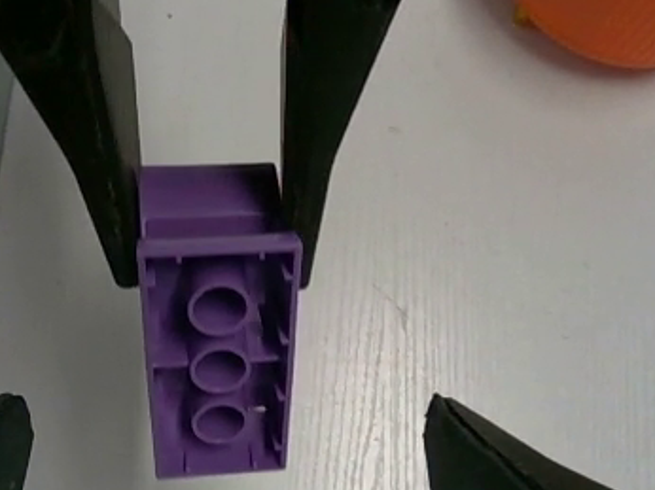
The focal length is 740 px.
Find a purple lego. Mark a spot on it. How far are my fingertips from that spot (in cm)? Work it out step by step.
Where the fingertips would meet: pixel (226, 415), depth ≈ 14.9 cm
Purple lego: pixel (222, 256), depth ≈ 15.2 cm
Forward = object depth - fingertip depth = 15.2 - 14.9 = 0.3 cm
Right of the fingertips ≈ -0.1 cm
Down from the fingertips ≈ -3.2 cm
Straight-line distance = √(forward² + right² + down²) = √(0.3² + (-0.1)² + (-3.2)²) = 3.2 cm
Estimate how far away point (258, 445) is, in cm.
18.1
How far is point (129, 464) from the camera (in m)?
0.349
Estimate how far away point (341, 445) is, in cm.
35.6
